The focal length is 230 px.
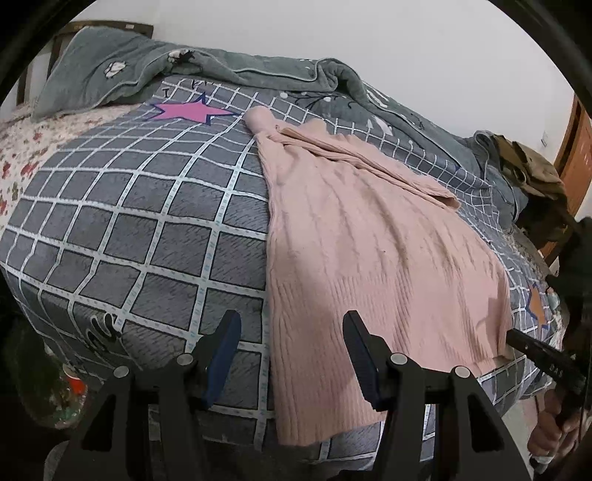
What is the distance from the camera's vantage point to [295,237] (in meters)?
0.150

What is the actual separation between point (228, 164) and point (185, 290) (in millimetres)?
125

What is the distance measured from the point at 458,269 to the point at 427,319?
83 millimetres

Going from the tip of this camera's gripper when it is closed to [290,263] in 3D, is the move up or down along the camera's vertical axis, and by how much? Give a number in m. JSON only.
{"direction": "up", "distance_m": 0.031}

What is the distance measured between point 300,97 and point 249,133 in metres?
0.276

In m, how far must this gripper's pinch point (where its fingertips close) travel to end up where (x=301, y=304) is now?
0.009

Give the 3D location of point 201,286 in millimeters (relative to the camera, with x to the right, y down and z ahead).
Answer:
(-56, 18, 131)

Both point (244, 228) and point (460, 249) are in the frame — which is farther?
point (460, 249)

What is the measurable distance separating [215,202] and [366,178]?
0.562 feet

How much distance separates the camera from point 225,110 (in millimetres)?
355

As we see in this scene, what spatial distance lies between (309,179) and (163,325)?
0.164 m

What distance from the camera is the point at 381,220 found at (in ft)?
0.631

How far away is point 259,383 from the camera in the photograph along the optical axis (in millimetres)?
110

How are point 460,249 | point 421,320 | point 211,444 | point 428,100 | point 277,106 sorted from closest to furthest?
point 211,444 → point 421,320 → point 460,249 → point 277,106 → point 428,100

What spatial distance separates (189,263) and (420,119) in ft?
2.732

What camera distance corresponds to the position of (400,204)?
0.225 meters

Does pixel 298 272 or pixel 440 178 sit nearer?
pixel 298 272

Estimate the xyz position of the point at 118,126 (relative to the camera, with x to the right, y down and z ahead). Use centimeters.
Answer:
(-24.8, -18.5, 21.1)

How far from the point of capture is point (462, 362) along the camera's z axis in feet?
0.468

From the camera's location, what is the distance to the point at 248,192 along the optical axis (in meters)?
0.175

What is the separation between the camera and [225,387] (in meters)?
0.103

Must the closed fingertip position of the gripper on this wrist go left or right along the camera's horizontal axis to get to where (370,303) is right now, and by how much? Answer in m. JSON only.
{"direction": "right", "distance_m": 0.052}

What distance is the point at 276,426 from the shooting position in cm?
9.9

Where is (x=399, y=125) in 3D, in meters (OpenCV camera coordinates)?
(0.300, -0.370, 0.511)

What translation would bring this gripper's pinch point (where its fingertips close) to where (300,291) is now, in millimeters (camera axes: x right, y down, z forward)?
(5, -14, 4)

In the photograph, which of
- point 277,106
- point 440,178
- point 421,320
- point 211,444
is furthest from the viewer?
point 440,178

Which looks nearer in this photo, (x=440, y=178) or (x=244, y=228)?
(x=244, y=228)
